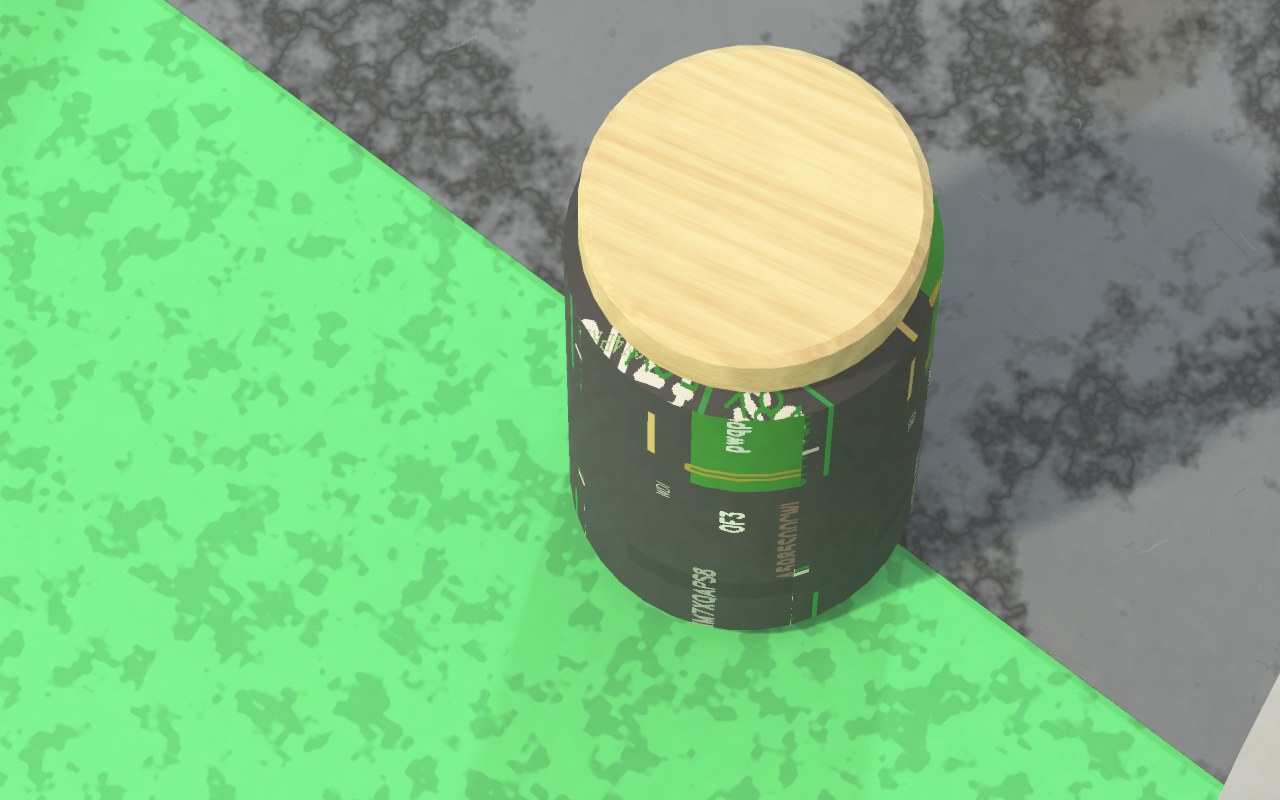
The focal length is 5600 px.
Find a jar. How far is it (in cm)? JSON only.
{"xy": [749, 335], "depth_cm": 103.0}
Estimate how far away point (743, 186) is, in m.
1.04
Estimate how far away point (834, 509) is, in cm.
109.8
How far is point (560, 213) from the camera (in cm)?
119.2
